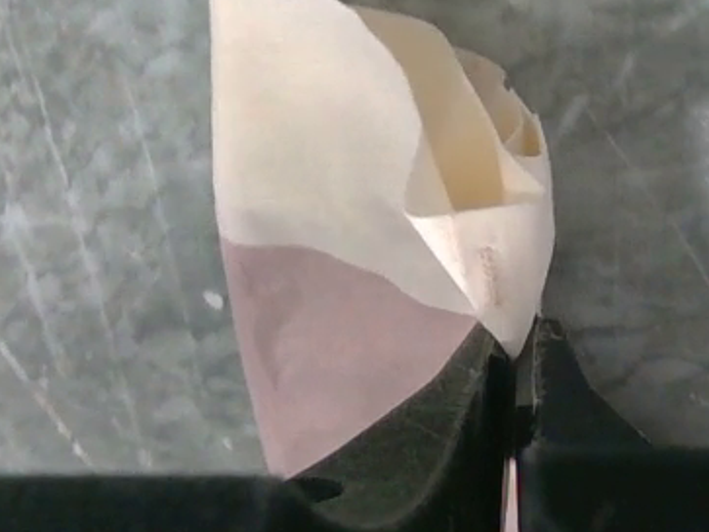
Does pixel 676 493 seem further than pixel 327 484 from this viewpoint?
No

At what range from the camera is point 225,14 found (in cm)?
21.1

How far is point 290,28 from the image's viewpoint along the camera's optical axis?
7.97 inches

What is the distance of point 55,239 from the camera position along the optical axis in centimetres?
30.2

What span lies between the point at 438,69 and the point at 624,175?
0.157ft

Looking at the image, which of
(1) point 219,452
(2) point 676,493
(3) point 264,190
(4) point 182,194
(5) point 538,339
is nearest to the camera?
(2) point 676,493

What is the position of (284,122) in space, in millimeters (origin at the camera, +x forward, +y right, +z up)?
(218, -16, 36)

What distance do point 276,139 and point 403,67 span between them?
5.4 cm

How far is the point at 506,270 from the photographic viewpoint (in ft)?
0.479

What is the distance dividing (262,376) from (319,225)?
63 millimetres

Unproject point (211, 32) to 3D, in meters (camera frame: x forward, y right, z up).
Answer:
(0.216, -0.033, 0.057)

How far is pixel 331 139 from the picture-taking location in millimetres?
213

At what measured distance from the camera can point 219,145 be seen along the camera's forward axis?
0.769ft

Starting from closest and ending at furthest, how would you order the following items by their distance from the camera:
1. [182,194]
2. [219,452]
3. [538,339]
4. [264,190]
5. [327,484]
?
[327,484] → [538,339] → [264,190] → [182,194] → [219,452]

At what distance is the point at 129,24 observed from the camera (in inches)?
9.15

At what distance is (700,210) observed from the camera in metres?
0.178

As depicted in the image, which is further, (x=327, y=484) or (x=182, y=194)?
(x=182, y=194)

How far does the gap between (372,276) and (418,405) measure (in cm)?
12.7

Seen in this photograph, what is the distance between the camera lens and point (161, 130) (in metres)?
0.249

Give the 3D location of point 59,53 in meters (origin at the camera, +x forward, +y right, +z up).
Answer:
(0.251, -0.077, 0.058)

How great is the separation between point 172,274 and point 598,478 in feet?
0.842

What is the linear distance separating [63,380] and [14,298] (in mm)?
38

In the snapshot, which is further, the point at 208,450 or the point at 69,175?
the point at 208,450
